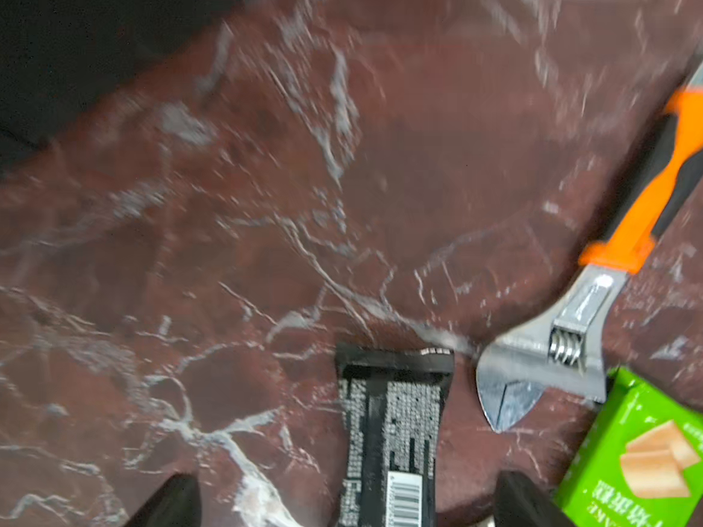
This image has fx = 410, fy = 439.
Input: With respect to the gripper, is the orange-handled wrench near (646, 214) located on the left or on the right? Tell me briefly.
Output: Looks like right.
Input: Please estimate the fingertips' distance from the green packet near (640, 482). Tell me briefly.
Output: About 15.0 cm straight-line.
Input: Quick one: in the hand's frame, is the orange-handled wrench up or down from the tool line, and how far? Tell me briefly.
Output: You need 2.2 cm up.
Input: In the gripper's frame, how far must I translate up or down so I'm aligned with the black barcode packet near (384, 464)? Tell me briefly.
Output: Shift 6.5 cm down.
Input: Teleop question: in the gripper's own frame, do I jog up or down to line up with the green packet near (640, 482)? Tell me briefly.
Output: It's down.
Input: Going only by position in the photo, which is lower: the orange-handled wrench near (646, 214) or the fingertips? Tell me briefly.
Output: In the photo, the fingertips appear lower than the orange-handled wrench near (646, 214).
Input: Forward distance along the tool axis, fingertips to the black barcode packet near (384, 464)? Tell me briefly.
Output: I'd say 5.6 cm.
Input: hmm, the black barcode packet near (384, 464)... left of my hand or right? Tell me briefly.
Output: Hmm, right.
